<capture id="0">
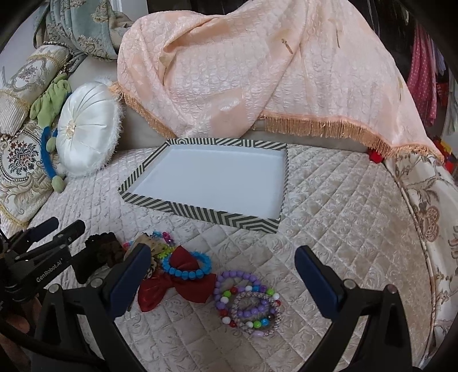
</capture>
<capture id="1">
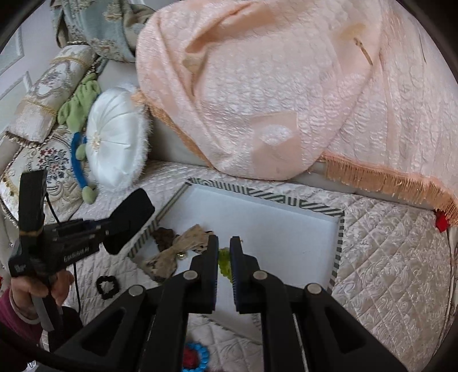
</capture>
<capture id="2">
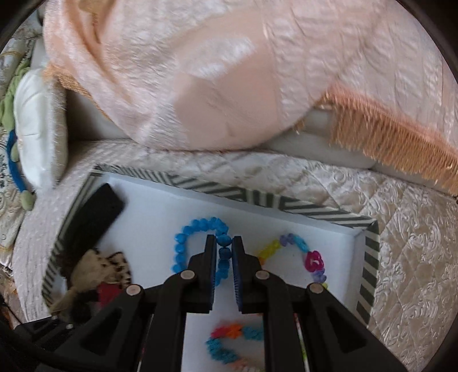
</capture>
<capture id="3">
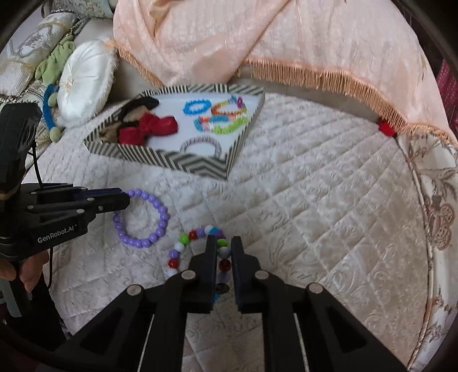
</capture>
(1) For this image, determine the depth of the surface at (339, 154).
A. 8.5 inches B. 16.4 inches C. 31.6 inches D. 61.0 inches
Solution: A.
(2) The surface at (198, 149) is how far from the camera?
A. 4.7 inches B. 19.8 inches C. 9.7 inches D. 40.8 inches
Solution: C.
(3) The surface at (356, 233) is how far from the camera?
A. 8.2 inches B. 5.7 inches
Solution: B.
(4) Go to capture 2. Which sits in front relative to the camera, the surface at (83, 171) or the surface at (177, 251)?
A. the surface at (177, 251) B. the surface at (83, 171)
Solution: A.
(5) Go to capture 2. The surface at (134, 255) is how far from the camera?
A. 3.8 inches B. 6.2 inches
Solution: B.
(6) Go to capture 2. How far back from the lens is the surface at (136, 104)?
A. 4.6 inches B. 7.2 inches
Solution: B.
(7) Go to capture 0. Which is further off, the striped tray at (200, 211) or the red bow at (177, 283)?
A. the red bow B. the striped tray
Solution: B.
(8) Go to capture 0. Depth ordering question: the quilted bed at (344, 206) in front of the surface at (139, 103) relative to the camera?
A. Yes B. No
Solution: A.
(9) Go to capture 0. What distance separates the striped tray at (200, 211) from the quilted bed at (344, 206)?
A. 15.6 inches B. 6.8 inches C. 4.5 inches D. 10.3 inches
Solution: D.
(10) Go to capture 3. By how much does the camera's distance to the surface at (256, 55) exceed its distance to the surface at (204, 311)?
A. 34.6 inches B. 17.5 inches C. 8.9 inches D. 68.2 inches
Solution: C.
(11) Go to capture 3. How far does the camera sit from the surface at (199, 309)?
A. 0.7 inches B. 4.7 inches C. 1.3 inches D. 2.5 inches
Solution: D.
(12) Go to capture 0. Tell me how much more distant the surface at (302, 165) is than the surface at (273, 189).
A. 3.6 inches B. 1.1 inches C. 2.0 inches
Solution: C.
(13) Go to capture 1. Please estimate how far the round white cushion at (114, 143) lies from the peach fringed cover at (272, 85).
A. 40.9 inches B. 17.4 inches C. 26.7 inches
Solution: B.
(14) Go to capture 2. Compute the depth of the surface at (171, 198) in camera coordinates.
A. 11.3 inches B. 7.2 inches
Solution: B.
